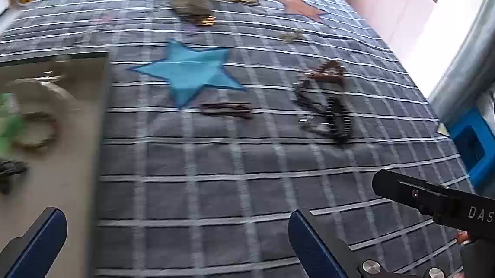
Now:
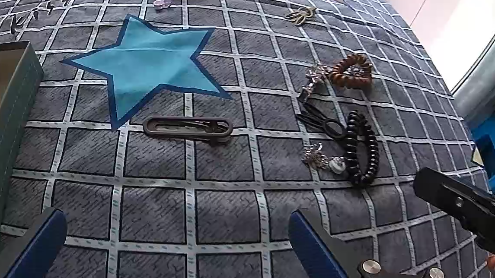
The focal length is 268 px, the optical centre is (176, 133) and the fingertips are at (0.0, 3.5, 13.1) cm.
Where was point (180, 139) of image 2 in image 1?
[223, 115]
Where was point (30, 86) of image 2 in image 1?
[111, 84]
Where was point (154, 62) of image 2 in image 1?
[196, 70]
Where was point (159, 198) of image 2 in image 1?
[215, 149]
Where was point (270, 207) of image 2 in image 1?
[284, 152]
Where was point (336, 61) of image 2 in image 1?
[318, 66]
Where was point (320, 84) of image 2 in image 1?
[307, 81]
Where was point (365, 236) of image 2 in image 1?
[348, 171]
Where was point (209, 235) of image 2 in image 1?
[250, 168]
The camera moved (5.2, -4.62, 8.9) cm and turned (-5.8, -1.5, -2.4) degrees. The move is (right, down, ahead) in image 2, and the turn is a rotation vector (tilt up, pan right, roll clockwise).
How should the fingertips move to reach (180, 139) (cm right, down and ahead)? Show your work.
Match in image 1: (223, 115)
Lens distortion: small
Corrected for the turn = (223, 115) rotated by (5.8, 1.5, 2.4) degrees = (232, 89)
Disparity in x = 232 - 180 = 52 px
Pixels from centre = 232 - 176 = 56 px
Depth = (focal length * move right - pixels from centre * move ahead) / disparity = (268 * 5.2 - 56 * 8.9) / 52 = (1393.6 - 498.4) / 52 = 895.2 / 52 = 17.2 cm
Right of the camera = (x - centre x) * depth / focal length = (180 - 176) * 17.2 / 268 = 0.3 cm
Down from the camera = (y - centre y) * depth / focal length = (139 - 133) * 17.2 / 268 = 0.4 cm
Offset = (right, down, depth) - fingertips = (0.3, 0.4, 17.2) - (0.0, 3.5, 13.1) = (0.3, -3.1, 4.1) cm
Between the fingers? no
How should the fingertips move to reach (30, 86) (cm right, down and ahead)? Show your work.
Match in image 1: (111, 84)
Lens distortion: too large to triangulate
Depth by eye ≈ 17.7 cm
Right of the camera ≈ -10.9 cm
Down from the camera ≈ -3.5 cm
Offset = (right, down, depth) - fingertips = (-10.9, -3.5, 17.7) - (0.0, 3.5, 13.1) = (-10.9, -7.0, 4.6) cm
Between the fingers? no
